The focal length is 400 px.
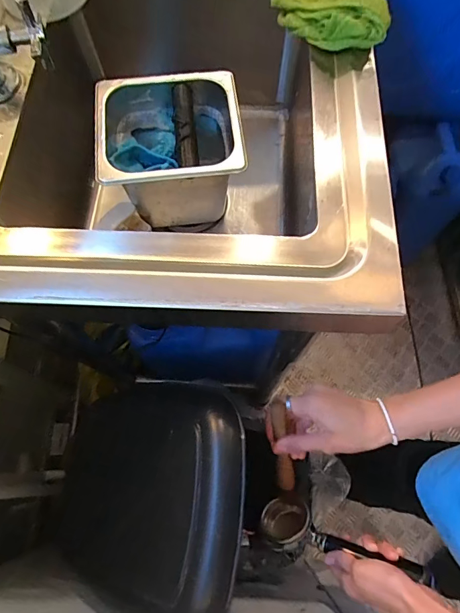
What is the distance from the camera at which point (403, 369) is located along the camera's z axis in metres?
1.14

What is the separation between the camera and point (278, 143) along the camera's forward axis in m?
0.65

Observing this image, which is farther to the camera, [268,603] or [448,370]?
[448,370]

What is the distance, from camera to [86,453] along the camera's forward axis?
2.917 feet

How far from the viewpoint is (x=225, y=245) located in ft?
1.18

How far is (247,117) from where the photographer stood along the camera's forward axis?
655mm

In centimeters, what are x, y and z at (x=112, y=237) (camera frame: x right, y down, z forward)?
(-10.8, -6.3, 36.3)

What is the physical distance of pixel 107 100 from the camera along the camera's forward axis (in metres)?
0.50

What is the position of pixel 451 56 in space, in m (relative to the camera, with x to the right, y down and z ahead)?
(0.414, -0.468, 0.742)

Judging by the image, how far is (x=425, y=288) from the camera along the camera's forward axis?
1.20m

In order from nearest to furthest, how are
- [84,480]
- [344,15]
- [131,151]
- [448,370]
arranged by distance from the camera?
[344,15] < [131,151] < [84,480] < [448,370]

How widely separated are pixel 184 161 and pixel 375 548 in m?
0.52

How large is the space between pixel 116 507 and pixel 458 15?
1.11 meters

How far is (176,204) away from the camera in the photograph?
1.746ft

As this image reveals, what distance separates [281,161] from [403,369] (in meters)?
0.77

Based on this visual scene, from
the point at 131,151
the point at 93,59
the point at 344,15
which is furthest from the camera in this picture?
the point at 93,59

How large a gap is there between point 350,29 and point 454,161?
0.61 m

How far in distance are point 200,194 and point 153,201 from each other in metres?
0.06

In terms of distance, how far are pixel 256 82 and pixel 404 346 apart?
2.739 feet

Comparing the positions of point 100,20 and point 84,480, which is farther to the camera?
point 84,480

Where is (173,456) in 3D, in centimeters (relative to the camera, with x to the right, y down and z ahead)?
(-13.7, 36.3, 96.2)

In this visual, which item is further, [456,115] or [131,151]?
[456,115]

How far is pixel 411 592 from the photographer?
0.41m
